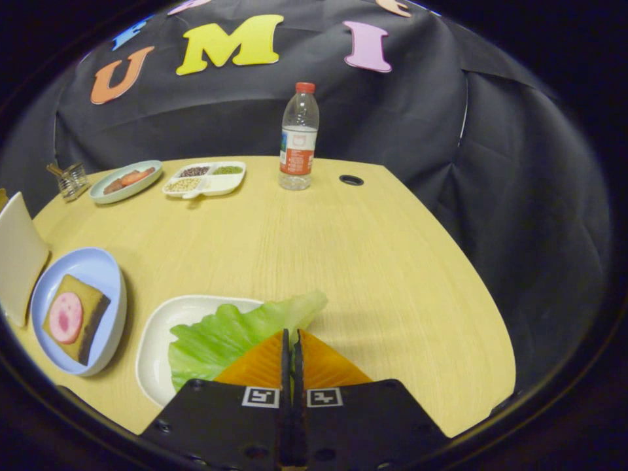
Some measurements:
At which pixel can you see a white tray, and how far away, in metres?
=> [157, 346], 0.13 m
Find the leafy greens and give the pixel.
=> [230, 333]
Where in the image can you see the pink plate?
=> I don't see any pink plate in this image.
